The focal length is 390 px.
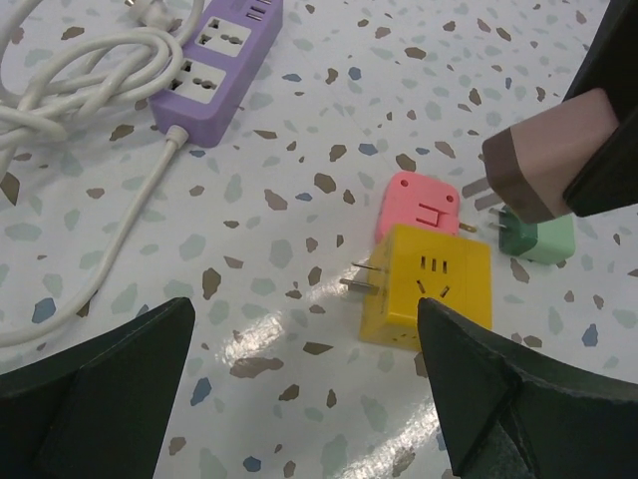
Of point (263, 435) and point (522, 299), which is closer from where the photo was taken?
point (263, 435)

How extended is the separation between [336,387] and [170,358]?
0.437ft

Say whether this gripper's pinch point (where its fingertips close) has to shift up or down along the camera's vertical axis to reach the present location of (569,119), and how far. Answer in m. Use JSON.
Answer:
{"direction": "up", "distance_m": 0.069}

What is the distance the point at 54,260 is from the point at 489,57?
1.347 feet

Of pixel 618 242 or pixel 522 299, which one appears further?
pixel 618 242

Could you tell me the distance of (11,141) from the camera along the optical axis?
0.709 feet

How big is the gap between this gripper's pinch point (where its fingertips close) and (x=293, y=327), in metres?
0.10

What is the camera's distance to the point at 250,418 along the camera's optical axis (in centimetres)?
22.1

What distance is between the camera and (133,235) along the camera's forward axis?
0.25 m

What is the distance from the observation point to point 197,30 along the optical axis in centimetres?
29.1

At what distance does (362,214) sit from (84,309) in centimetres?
19.0

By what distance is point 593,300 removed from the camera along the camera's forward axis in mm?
289

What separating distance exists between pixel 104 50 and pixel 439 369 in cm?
29.8

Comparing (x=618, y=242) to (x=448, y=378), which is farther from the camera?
(x=618, y=242)

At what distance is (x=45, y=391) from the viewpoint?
69 mm

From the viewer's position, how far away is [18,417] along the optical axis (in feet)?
0.21

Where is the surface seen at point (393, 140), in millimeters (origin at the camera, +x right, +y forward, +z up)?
(56, 319, 84)

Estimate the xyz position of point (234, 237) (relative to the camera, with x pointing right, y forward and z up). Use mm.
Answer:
(-61, 263, 4)

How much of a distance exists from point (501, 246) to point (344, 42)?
0.753 ft

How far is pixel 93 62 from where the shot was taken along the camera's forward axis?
10.59 inches

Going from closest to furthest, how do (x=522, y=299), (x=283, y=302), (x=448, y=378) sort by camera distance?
(x=448, y=378) < (x=283, y=302) < (x=522, y=299)

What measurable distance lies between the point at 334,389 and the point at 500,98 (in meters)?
0.30

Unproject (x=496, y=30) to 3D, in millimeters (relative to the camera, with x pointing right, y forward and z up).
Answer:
(179, 401, 221)

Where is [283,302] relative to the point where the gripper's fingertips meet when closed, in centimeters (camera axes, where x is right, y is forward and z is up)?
(-1.9, 10.2, -1.4)

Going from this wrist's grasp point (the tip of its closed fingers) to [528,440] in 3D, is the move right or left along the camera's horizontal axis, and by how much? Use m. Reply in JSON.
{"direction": "right", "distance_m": 0.045}

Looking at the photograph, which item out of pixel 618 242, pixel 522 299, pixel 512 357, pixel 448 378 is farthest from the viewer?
pixel 618 242

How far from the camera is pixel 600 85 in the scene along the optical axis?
0.448ft
